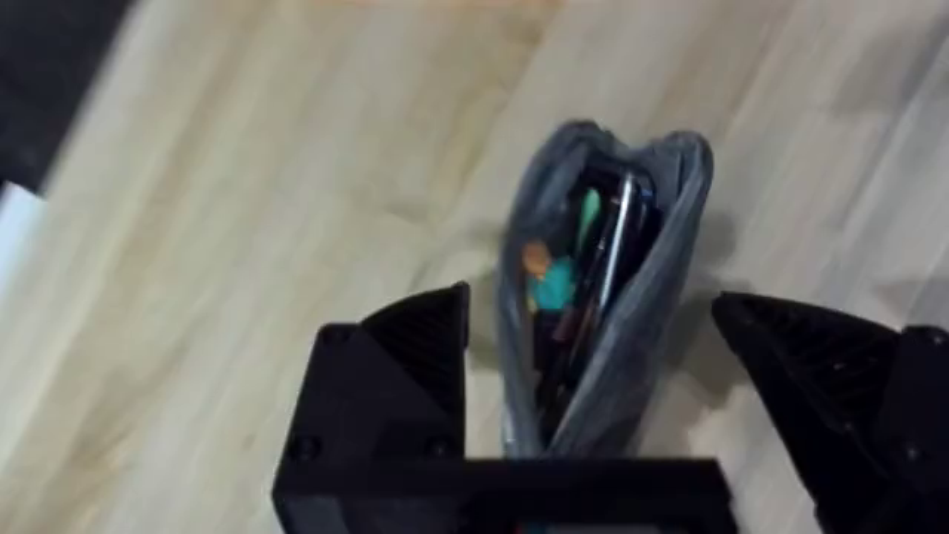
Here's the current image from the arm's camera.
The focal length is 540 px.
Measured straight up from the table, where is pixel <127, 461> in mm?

0

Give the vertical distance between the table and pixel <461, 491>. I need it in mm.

297

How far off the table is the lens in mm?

374

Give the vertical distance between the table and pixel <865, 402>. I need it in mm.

244

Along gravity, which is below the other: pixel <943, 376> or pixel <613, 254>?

pixel <613, 254>

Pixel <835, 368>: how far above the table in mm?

234

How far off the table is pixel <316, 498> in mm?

294

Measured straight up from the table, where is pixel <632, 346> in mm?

78

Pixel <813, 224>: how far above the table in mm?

0

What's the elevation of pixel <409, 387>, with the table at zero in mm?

272

